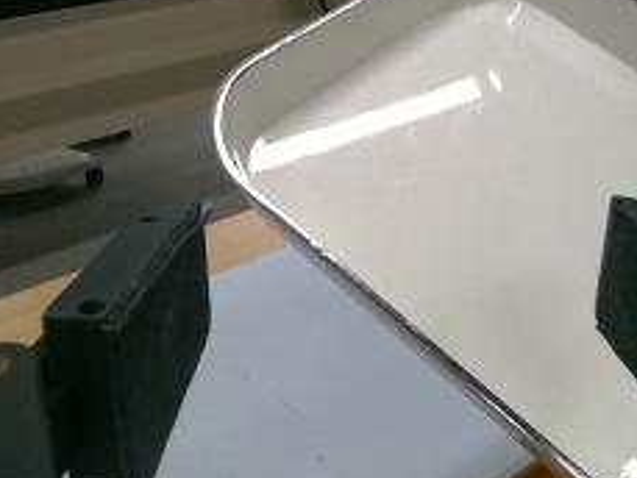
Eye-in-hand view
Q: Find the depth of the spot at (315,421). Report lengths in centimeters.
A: 31.1 cm
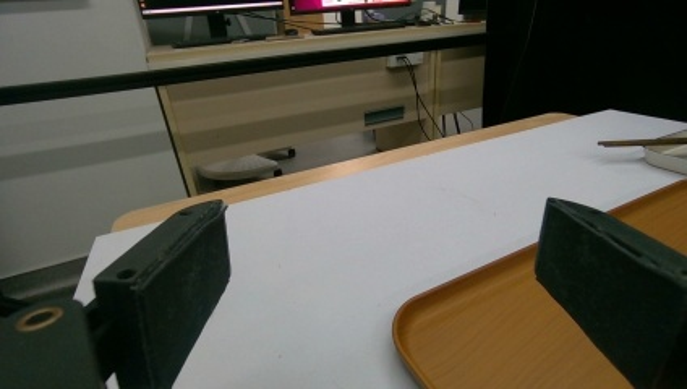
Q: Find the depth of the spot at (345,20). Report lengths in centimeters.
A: 176.5 cm
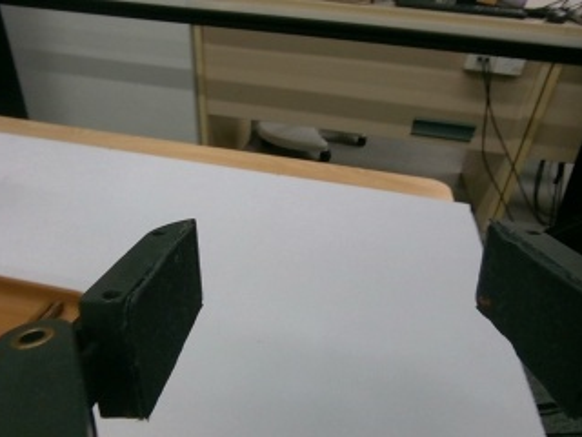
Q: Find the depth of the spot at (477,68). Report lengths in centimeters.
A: 119.4 cm
